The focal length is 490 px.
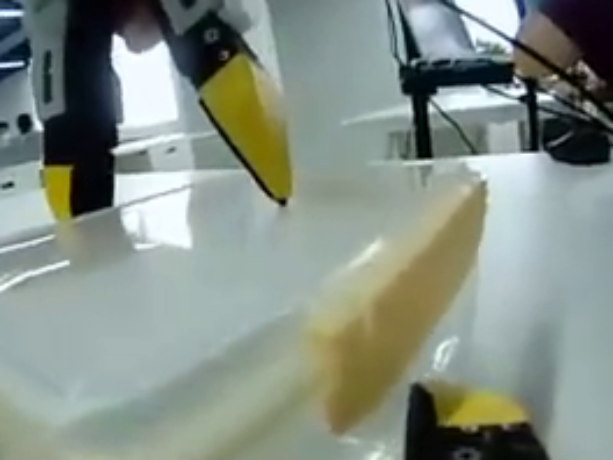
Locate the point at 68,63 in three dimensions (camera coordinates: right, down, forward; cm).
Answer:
(-10.0, -7.1, 18.2)

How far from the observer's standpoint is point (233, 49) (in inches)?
6.50

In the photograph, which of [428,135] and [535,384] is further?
[428,135]

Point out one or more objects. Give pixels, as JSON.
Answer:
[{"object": "storage box", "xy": [168, 333]}]

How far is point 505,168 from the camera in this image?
23.39 inches

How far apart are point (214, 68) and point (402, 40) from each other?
77.9 centimetres

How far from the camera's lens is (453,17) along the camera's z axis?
978 mm

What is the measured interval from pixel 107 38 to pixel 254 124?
87 mm

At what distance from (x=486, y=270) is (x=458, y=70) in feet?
1.890

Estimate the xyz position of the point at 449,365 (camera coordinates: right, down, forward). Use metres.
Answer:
(0.064, 0.058, 0.201)

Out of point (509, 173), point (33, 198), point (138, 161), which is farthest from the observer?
point (138, 161)

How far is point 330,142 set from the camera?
5230 mm

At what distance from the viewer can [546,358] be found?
189 millimetres

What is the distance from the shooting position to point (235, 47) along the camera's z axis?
16.5 cm

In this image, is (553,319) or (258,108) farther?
(553,319)

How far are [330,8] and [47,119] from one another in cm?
525.4

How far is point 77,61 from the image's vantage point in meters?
0.183

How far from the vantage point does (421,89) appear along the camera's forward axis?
0.919 m
